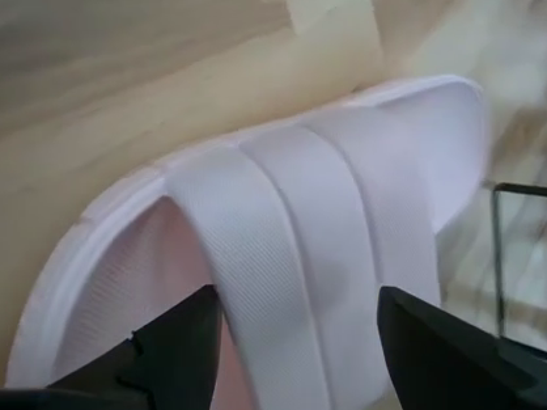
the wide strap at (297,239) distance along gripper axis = 0.8cm
